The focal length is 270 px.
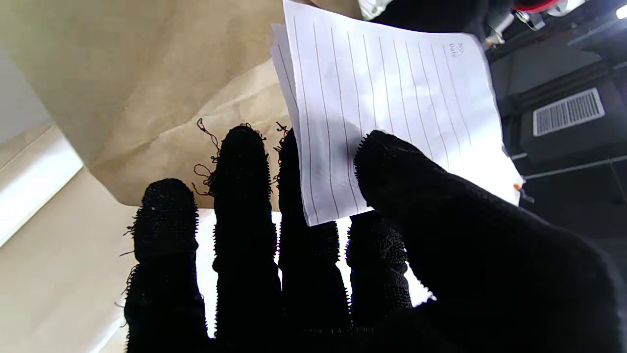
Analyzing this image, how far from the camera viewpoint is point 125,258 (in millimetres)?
446

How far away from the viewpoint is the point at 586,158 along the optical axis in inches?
99.72

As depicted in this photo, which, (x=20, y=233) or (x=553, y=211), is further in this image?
(x=553, y=211)

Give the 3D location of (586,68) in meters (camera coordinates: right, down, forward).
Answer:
(3.030, -1.171, 2.858)

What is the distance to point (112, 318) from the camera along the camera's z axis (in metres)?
0.423

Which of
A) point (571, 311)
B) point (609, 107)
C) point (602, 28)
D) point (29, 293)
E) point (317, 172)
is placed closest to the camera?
point (571, 311)

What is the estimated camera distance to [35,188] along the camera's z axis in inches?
16.43

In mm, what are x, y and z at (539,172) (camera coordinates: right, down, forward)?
(2433, -42, 2795)

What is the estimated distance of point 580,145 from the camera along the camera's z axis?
2.544m

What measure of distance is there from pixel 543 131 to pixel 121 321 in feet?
12.569

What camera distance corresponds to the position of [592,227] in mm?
2307

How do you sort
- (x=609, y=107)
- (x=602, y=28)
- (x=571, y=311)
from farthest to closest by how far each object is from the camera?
1. (x=602, y=28)
2. (x=609, y=107)
3. (x=571, y=311)

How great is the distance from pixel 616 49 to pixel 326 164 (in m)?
4.379

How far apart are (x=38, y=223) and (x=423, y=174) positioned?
22.87 inches

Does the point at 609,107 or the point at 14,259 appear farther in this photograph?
the point at 609,107

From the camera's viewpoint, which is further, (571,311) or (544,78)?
(544,78)

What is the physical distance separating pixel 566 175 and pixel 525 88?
1.290m

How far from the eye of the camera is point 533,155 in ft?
9.376

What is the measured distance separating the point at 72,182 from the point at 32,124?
0.108 meters

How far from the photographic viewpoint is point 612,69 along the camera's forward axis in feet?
8.673

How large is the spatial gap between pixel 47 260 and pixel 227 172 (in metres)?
0.512

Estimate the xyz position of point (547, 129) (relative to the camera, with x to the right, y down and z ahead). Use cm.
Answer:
(258.1, -50.4, 286.3)

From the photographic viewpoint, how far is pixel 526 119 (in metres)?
3.092
